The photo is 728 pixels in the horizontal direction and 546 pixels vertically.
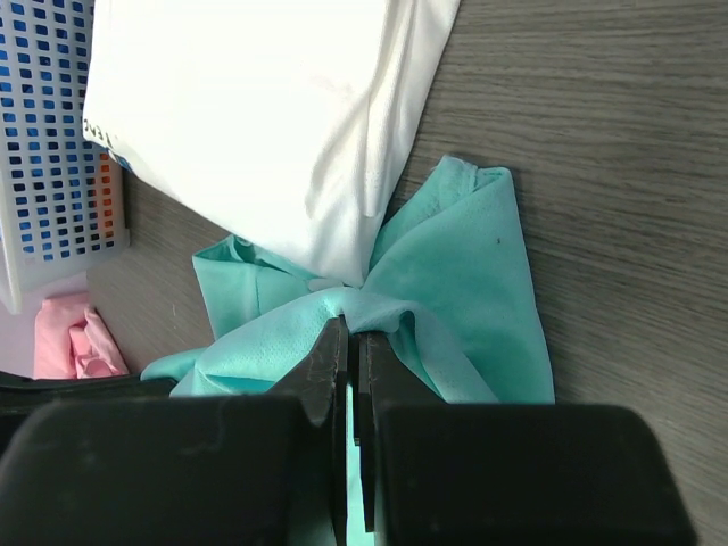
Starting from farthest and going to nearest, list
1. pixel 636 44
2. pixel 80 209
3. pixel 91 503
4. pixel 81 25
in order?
1. pixel 80 209
2. pixel 81 25
3. pixel 636 44
4. pixel 91 503

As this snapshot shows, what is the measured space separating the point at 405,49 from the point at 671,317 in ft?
0.44

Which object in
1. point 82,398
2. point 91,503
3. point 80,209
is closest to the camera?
point 91,503

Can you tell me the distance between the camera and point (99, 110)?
28.6 cm

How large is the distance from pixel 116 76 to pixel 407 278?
0.22 m

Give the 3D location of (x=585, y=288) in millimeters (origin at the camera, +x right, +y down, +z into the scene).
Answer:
(80, 6, 161)

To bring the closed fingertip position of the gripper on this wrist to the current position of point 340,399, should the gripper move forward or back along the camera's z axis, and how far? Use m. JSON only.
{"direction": "back", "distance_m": 0.072}

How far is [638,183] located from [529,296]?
0.05 m

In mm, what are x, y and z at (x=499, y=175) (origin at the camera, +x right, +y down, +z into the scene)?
(51, -37, 168)

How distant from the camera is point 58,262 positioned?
38.1 centimetres

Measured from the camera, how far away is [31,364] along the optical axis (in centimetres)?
63.1

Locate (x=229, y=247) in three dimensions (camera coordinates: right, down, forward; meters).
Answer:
(-0.090, -0.016, 0.293)

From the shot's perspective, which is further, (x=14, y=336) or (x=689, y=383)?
(x=14, y=336)

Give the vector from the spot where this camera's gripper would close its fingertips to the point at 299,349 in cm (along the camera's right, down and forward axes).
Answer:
(-2.0, 0.9, 0.8)

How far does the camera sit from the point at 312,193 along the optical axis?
7.57 inches

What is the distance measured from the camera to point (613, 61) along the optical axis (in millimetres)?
141

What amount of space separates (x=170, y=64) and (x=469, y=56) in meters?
0.16

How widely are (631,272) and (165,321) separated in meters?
0.39

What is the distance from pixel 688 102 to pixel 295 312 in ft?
0.46

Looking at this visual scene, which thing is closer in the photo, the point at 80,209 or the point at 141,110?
the point at 141,110

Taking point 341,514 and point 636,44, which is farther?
point 636,44

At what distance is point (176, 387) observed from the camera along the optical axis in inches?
9.76

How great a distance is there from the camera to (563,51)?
151 millimetres

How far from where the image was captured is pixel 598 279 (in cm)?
15.7

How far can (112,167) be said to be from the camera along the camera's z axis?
39.5cm

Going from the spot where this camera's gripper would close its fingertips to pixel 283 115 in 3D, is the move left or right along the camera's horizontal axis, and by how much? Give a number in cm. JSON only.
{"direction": "left", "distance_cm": 3.3}

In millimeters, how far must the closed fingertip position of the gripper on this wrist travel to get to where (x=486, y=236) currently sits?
60
